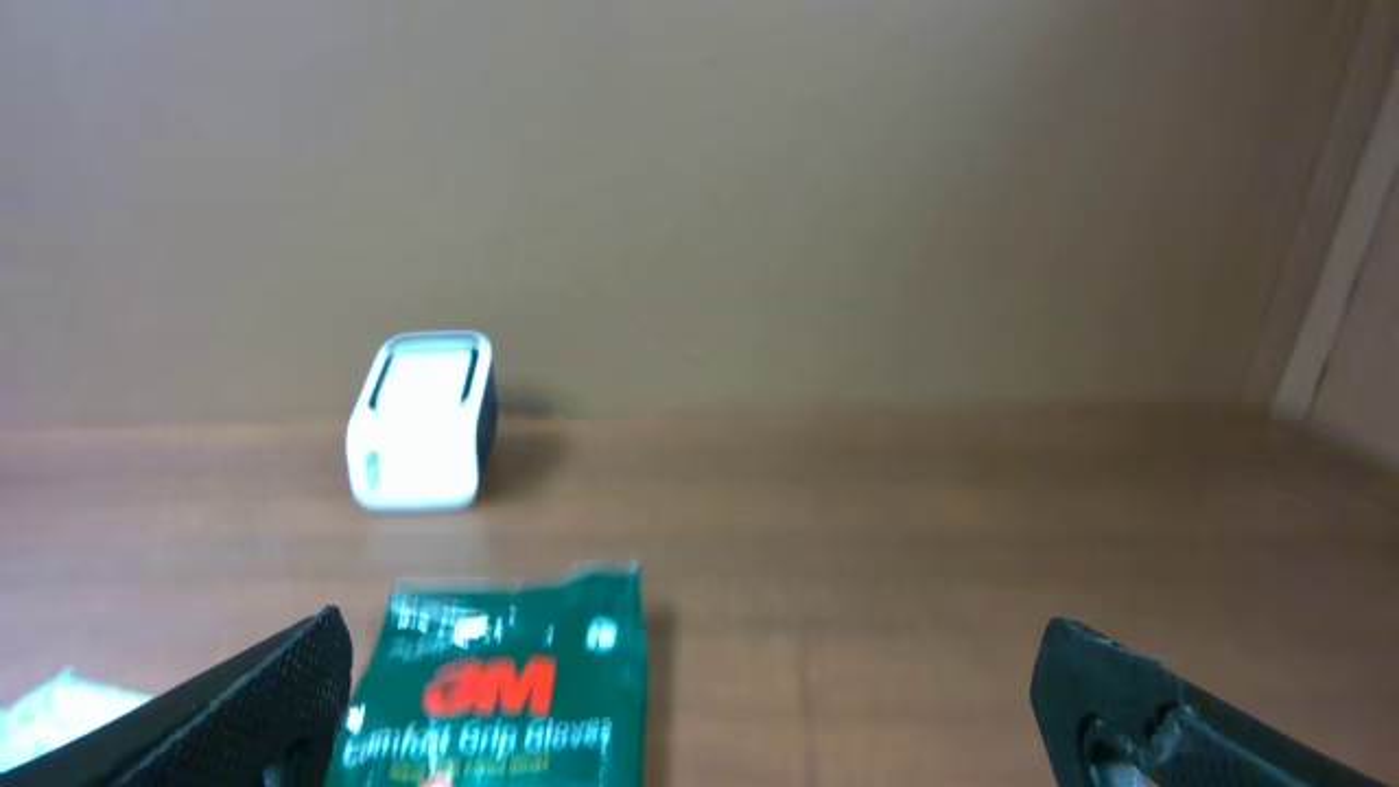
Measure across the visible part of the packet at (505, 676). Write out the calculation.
Real size ≈ 13.2 cm
Edges: (363, 676), (645, 676)
Apparent size = 645 − 363 = 282 px
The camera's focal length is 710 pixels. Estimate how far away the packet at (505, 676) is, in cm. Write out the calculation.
Distance = focal length × real size ÷ apparent size = 710 × 13.2 ÷ 282 = 33.2 cm
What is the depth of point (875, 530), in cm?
46.8
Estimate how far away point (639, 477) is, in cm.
53.4
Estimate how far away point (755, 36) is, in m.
0.526
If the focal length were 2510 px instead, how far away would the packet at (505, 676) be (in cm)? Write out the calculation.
Distance = focal length × real size ÷ apparent size = 2510 × 13.2 ÷ 282 = 117.5 cm
